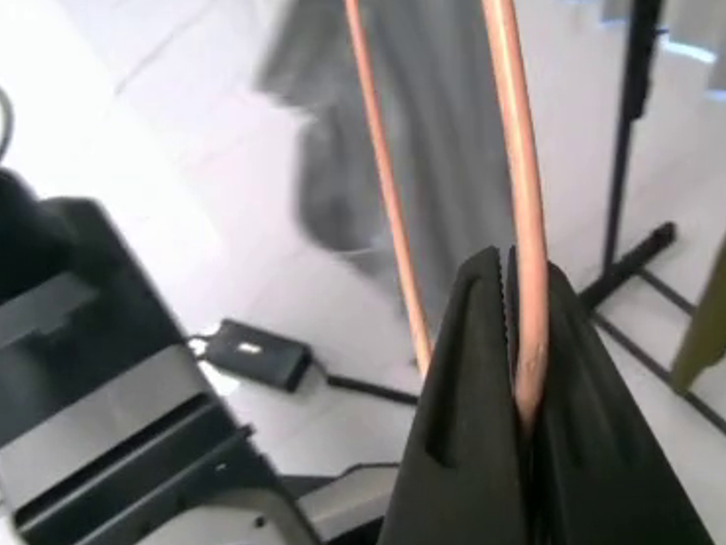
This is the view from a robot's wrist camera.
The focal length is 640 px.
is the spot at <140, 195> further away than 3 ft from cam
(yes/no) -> Yes
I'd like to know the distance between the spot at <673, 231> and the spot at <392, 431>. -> About 2.3 ft
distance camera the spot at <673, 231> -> About 4.1 ft
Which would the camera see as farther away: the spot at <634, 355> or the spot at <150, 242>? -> The spot at <150, 242>
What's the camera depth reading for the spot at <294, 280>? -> About 4.6 ft
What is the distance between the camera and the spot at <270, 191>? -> About 5.2 ft
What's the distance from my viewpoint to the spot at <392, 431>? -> About 3.9 ft
